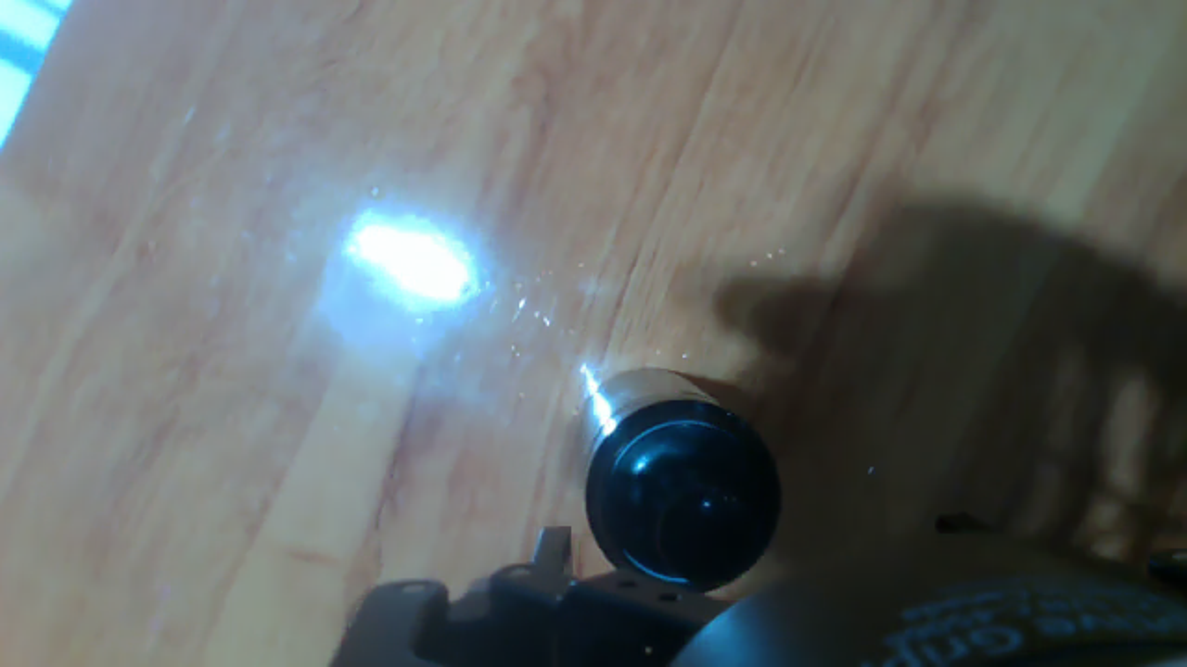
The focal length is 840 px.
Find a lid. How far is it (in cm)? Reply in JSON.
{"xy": [685, 491], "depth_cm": 23.6}
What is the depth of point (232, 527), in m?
0.374
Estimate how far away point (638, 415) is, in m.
0.274
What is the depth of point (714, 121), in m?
0.378
